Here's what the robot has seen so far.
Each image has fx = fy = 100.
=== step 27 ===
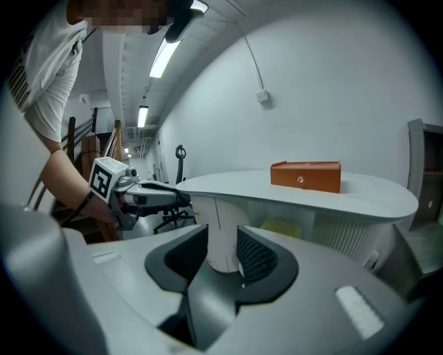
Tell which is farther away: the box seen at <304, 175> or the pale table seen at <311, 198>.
The box.
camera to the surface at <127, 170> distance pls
About 18.8 centimetres.
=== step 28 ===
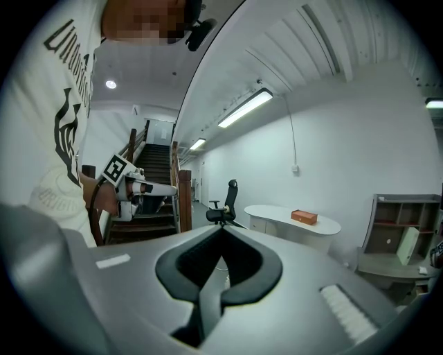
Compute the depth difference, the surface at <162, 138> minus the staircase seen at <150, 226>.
About 448.2 centimetres.
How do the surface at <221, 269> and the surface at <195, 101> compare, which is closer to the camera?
The surface at <221, 269>.
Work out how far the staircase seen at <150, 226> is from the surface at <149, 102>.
About 605.3 centimetres.
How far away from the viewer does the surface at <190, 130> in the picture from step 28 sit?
About 296.7 centimetres.
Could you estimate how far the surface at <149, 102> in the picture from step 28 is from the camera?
About 431.9 centimetres.
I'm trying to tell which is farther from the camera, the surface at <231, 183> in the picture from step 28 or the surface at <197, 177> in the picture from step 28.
The surface at <197, 177> in the picture from step 28.
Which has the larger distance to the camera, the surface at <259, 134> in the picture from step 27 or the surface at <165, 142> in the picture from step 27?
The surface at <165, 142> in the picture from step 27.
